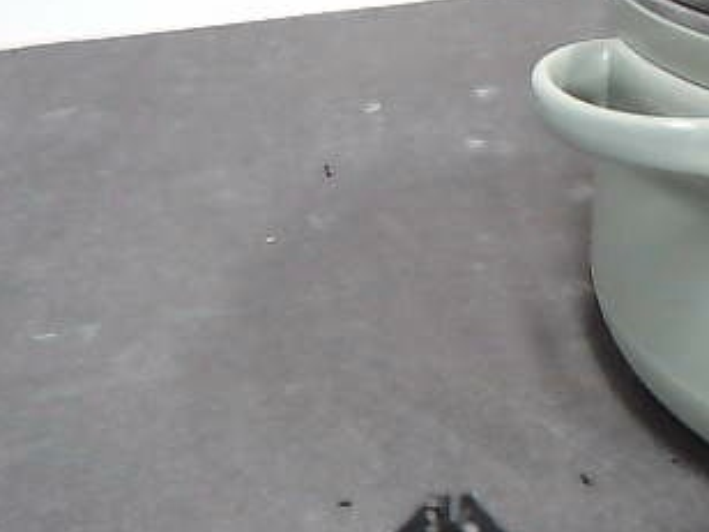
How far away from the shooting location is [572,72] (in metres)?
0.273

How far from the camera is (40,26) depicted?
0.765m

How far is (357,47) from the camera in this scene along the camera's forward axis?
26.93 inches

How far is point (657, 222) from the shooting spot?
0.271m

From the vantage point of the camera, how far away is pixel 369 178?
0.511 metres

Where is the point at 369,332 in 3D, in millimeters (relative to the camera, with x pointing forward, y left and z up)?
(392, -6, -25)

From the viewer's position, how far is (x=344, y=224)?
1.552 feet

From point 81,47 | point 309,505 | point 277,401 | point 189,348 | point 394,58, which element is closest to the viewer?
point 309,505

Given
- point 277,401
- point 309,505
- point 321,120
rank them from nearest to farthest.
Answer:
point 309,505
point 277,401
point 321,120

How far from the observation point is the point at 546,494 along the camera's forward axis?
304 mm

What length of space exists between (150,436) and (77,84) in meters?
0.387

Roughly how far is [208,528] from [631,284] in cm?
14.4

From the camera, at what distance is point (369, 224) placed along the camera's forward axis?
0.470 meters

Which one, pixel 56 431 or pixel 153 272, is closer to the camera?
pixel 56 431

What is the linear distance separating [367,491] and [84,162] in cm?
31.9

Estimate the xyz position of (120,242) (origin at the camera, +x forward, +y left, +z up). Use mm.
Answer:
(484, 105, 10)

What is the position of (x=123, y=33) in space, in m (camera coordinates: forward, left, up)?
(0.770, 0.162, 0.164)

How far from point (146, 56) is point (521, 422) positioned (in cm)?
46.8

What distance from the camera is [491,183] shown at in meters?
0.488

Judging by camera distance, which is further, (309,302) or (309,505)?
(309,302)

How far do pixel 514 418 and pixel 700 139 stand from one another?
14.0 centimetres

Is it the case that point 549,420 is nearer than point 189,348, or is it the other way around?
point 549,420

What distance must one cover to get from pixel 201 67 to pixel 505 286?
0.345m
